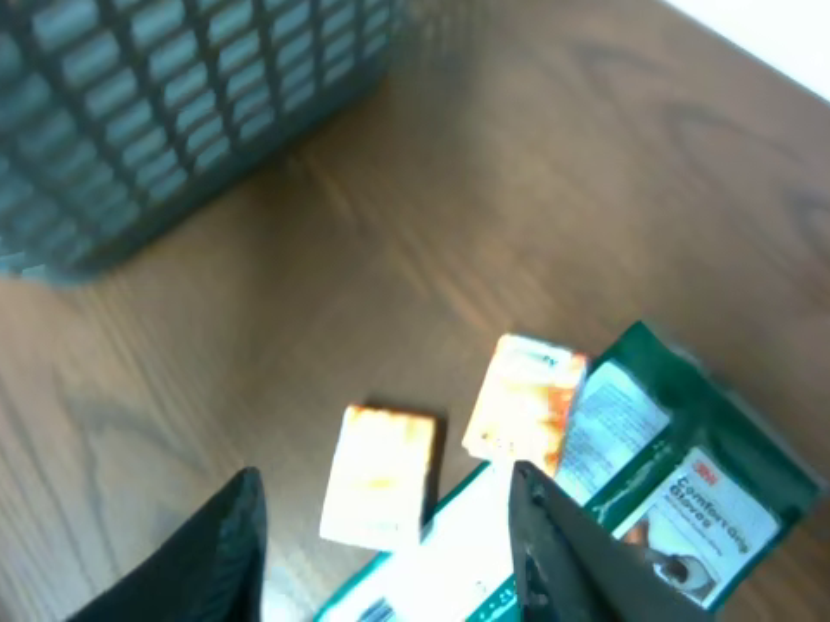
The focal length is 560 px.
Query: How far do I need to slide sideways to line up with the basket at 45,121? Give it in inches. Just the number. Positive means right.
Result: -6.1
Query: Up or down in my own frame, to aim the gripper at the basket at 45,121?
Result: up
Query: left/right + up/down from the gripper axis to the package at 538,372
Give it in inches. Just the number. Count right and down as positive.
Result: [+3.7, +3.9]
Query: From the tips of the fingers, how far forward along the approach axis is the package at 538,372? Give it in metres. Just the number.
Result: 0.213
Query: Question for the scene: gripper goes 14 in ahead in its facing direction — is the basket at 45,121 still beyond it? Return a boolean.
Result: false
